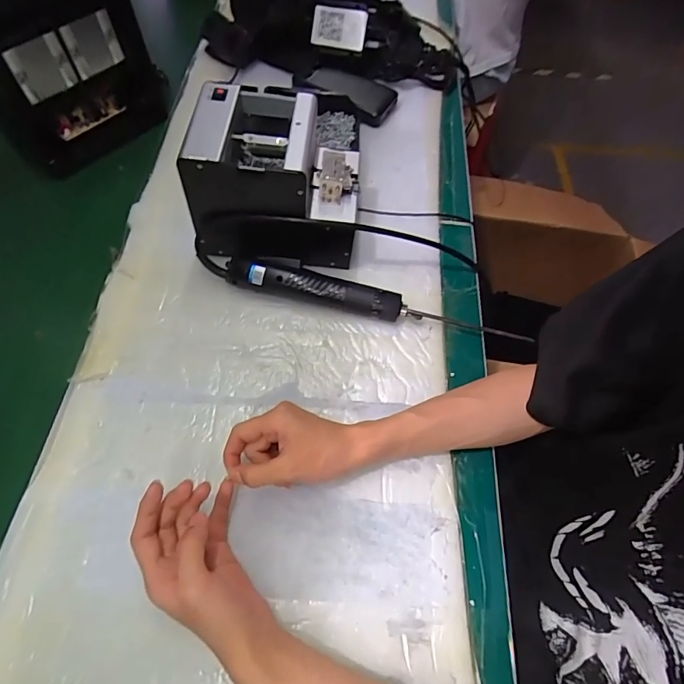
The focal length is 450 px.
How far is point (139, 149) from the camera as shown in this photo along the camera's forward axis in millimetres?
630

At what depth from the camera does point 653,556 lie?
0.852 feet

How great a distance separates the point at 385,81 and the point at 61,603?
76.3 centimetres

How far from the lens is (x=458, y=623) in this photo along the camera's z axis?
0.378 meters

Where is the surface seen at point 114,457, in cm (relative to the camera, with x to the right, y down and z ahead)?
(-21.5, 10.9, 42.4)

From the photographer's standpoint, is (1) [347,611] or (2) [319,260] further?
(2) [319,260]

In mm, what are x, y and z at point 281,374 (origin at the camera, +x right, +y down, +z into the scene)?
(-64, 35, 476)

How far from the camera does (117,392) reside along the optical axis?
0.453 m

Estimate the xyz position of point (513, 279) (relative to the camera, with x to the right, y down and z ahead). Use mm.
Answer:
(478, -174, 1250)

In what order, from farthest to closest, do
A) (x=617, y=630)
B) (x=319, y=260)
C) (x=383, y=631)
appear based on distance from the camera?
1. (x=319, y=260)
2. (x=383, y=631)
3. (x=617, y=630)

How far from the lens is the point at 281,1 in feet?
2.318

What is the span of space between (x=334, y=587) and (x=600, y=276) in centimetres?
111.9

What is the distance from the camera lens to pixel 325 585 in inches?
15.08

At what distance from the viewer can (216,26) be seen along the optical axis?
701 millimetres

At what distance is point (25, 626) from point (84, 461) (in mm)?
130

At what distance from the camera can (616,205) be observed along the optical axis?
65.19 inches

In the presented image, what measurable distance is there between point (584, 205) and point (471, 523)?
1.006 meters

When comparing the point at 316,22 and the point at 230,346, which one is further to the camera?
the point at 316,22

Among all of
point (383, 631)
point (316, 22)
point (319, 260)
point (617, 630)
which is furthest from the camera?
point (316, 22)

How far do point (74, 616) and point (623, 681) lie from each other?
0.391 meters

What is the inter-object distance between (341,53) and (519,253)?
26.91 inches

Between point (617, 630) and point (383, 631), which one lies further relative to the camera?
point (383, 631)

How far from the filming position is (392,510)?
0.419m
